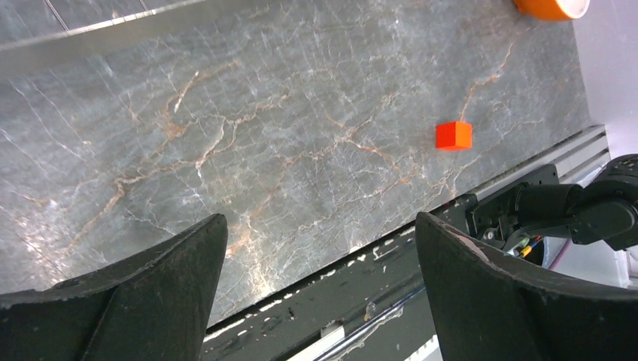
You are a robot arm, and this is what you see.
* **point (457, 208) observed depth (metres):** 0.357
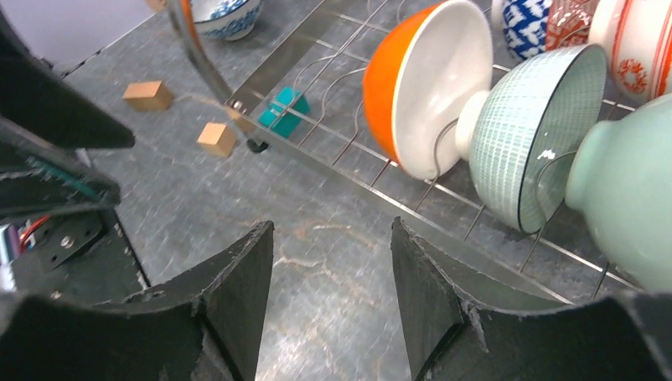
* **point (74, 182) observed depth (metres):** 0.180
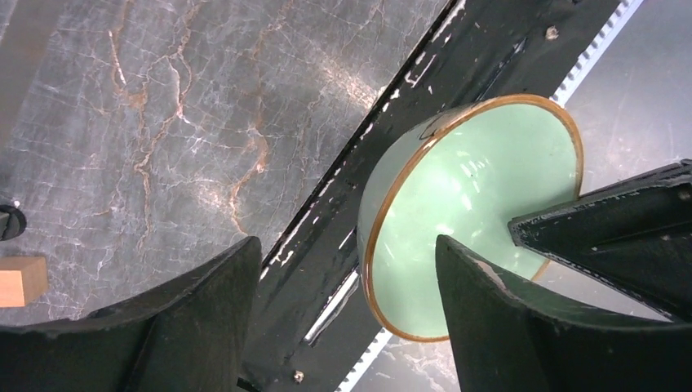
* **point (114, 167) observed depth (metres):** 0.243
